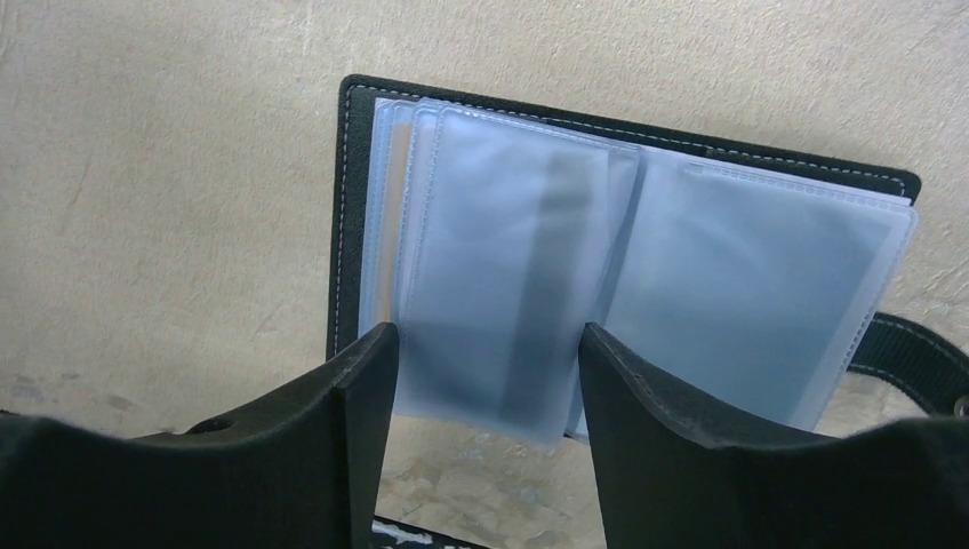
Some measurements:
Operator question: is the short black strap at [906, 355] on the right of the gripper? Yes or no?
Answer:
Yes.
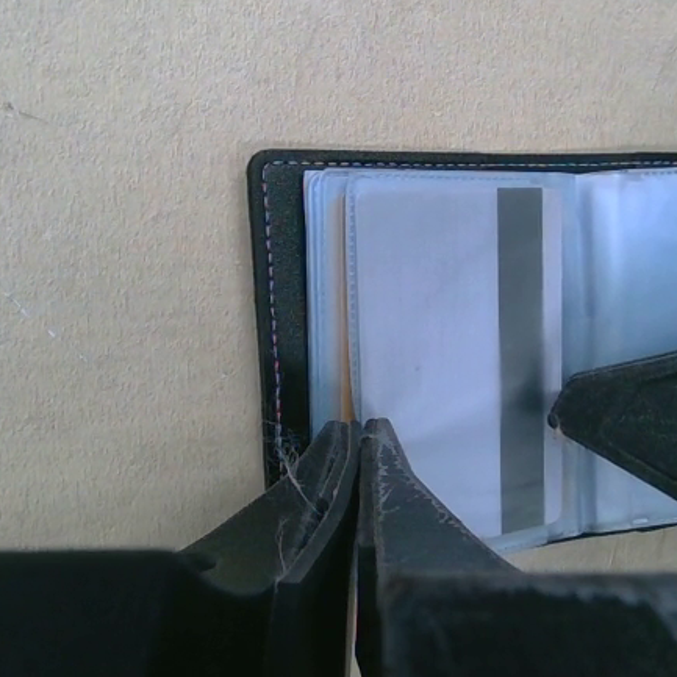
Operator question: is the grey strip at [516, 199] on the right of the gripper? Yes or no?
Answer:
Yes.
